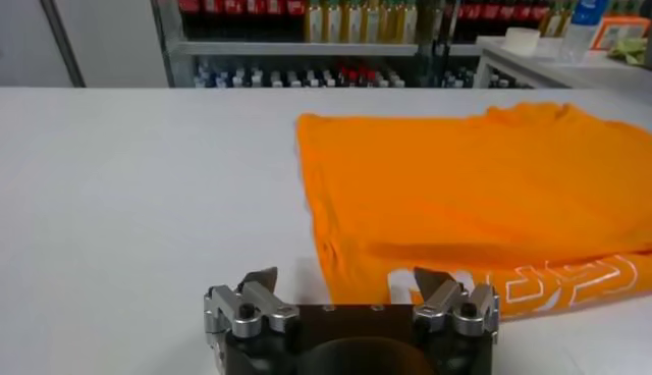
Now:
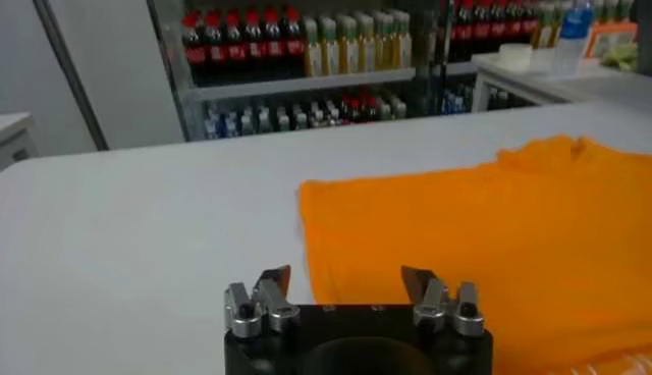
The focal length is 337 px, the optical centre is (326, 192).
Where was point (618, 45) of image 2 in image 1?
[627, 39]
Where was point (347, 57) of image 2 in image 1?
[349, 24]
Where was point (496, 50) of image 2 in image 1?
[503, 33]
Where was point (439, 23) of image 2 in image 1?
[447, 0]
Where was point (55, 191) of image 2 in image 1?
[14, 120]
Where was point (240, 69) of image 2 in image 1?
[236, 24]
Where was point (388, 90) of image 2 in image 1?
[388, 66]
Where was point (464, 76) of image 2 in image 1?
[466, 59]
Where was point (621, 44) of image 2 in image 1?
[630, 38]
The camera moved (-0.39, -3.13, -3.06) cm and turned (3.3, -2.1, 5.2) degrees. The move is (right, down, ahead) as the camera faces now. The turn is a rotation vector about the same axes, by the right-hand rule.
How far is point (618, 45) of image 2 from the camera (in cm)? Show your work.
Same point in image 1: (627, 39)
Lens distortion: small
Corrected for the turn = (627, 39) rotated by (-3.3, 2.1, -5.2) degrees = (627, 30)
Shift in y = 30 - 45 = -15 px
Pixels from centre = 30 - 192 = -162 px
Depth = (focal length * move down - pixels from centre * move ahead) / shift = (337 * (-3.13) - (-162) * (-3.06)) / (-15) = (-1054.81 - 495.72) / (-15) = -1550.53 / (-15) = 103.4 cm
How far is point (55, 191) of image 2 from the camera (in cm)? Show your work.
Same point in image 1: (14, 120)
Lens distortion: small
Corrected for the turn = (14, 120) rotated by (-3.3, 2.1, -5.2) degrees = (34, 169)
Shift in y = 169 - 191 = -22 px
Pixels from centre = 169 - 192 = -23 px
Depth = (focal length * move down - pixels from centre * move ahead) / shift = (337 * (-3.13) - (-23) * (-3.06)) / (-22) = (-1054.81 - 70.38) / (-22) = -1125.19 / (-22) = 51.1 cm
